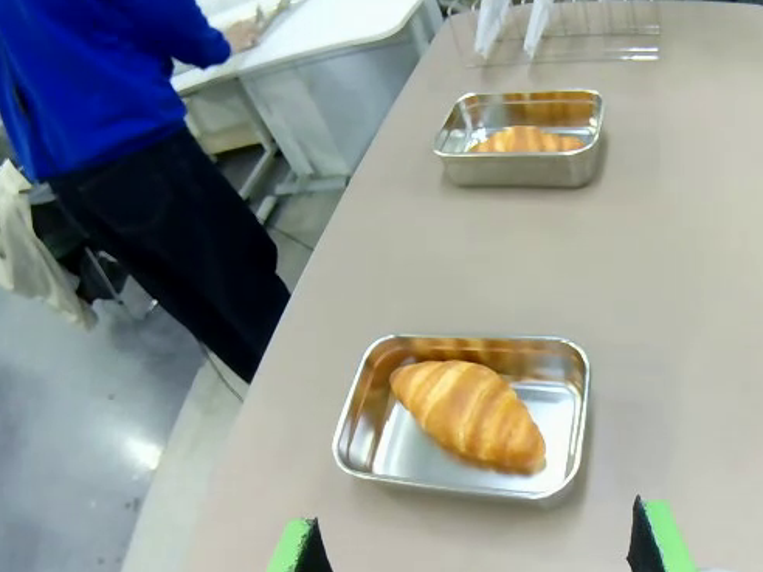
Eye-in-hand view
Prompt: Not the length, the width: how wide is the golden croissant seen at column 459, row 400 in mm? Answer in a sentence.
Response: I'd say 68 millimetres.

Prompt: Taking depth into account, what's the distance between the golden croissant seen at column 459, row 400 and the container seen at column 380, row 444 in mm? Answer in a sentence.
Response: It comes to 90 millimetres.

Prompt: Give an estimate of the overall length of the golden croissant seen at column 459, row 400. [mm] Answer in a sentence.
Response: It's 125 millimetres long.

